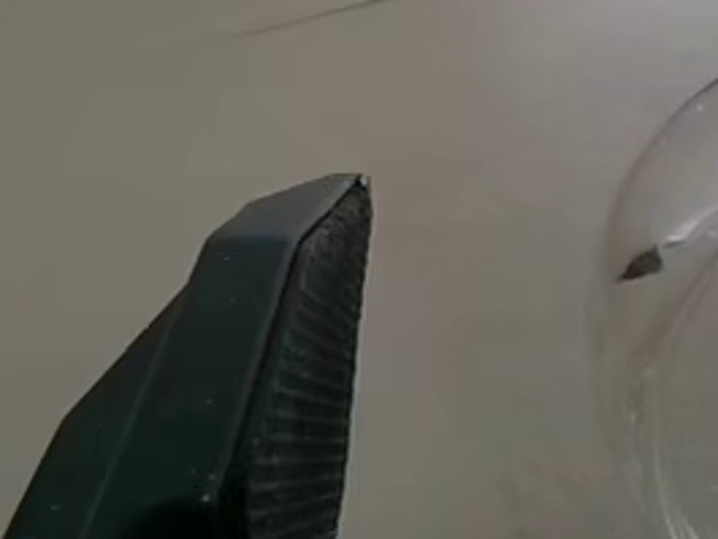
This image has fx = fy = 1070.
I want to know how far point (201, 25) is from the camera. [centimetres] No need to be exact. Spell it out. Twenty-six centimetres
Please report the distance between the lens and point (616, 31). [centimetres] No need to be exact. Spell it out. Twenty-two centimetres
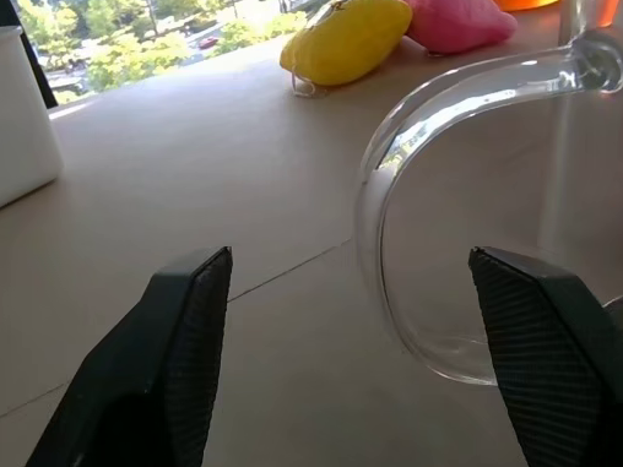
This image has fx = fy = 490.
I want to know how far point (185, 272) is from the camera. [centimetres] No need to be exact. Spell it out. Eight centimetres
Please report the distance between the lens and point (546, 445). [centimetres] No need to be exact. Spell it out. Seven centimetres
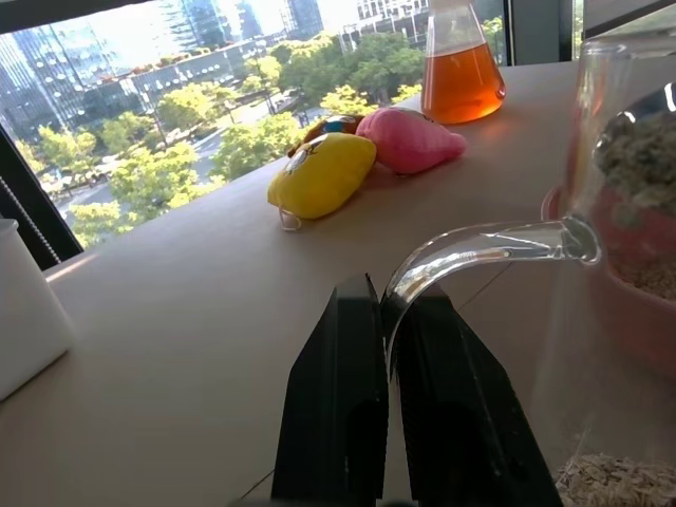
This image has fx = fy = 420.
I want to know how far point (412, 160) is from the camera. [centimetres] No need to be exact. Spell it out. Thirty-six centimetres
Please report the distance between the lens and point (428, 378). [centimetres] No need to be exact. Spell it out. Six centimetres
